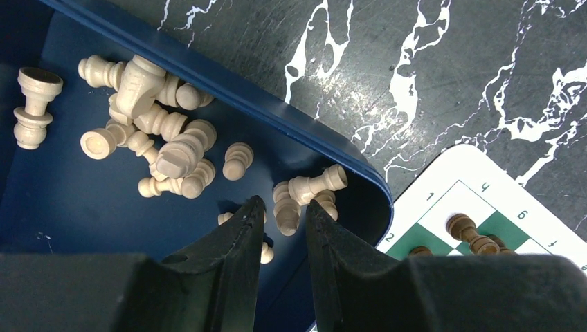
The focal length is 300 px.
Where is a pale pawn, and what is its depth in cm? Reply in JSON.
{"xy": [41, 83], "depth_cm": 14.1}
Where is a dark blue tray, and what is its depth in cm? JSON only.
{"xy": [72, 202], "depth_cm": 18.1}
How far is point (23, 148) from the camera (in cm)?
16.8
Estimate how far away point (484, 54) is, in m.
0.16
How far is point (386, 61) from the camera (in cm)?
16.1
